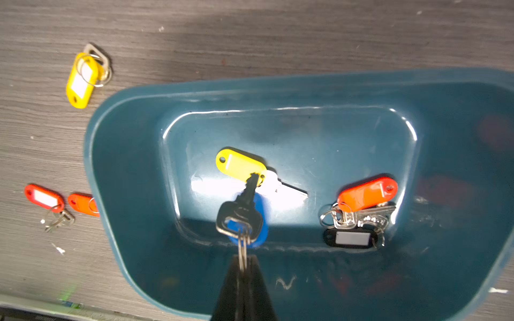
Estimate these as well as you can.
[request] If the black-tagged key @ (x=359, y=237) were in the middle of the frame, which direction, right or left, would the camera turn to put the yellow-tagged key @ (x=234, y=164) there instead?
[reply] Left
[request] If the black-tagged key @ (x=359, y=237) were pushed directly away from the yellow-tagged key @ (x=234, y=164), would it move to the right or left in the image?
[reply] Right
